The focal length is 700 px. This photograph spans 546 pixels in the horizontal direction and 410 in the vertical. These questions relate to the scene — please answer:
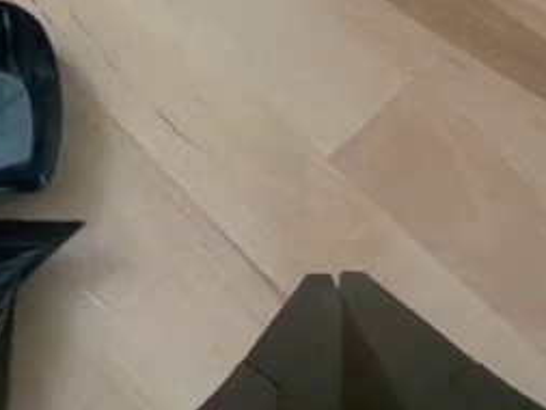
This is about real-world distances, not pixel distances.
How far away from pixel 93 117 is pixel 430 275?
0.475ft

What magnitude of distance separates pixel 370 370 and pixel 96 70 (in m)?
0.237

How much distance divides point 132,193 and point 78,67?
0.208ft

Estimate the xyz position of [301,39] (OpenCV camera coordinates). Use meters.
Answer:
(0.011, -0.066, 0.280)

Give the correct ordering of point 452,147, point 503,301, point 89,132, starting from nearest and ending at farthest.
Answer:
1. point 503,301
2. point 452,147
3. point 89,132

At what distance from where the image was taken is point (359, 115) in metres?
0.265

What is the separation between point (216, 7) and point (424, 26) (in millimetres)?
85

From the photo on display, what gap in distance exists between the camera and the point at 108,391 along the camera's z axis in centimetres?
24.3

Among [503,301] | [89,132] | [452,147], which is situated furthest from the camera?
[89,132]

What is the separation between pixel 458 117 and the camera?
25.9cm

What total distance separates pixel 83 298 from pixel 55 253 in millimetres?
22

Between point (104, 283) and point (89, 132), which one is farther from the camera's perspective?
point (89, 132)

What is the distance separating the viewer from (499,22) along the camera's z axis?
270 mm

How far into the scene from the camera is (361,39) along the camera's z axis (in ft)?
0.906

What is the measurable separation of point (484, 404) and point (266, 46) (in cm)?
23.1

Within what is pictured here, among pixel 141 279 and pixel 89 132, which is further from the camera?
pixel 89 132

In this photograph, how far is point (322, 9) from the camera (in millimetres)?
283

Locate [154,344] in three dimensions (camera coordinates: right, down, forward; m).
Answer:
(-0.042, 0.049, 0.247)

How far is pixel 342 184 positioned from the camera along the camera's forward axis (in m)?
0.257

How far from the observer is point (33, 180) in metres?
0.247

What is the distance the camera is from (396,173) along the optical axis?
0.256 meters

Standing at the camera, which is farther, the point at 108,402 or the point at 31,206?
the point at 31,206

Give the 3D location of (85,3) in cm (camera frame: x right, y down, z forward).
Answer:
(-8.1, -8.8, 30.1)
